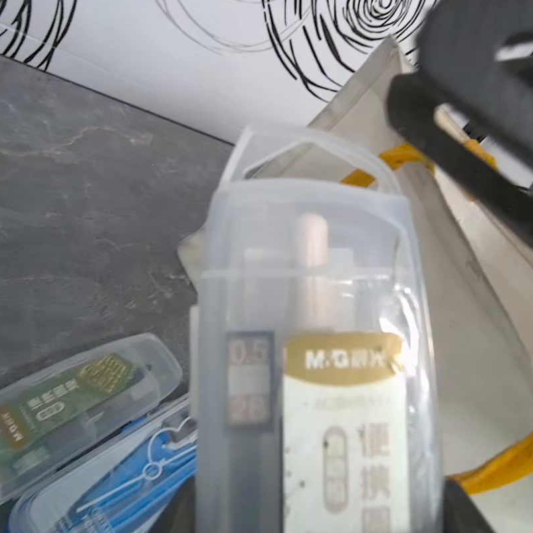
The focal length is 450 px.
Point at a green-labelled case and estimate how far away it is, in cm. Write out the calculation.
Position in the image: (47, 425)
Edges: (6, 387), (51, 470)
Apparent span = √((51 - 6)² + (470 - 387)²) = 94 px
Real span ≈ 4.5 cm
Depth = focal length × real span / apparent span = 450 × 4.5 / 94 = 21.5 cm
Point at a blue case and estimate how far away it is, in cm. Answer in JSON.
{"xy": [104, 515], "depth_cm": 21.1}
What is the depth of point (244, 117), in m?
0.608
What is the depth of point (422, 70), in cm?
8.8
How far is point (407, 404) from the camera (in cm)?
7.3
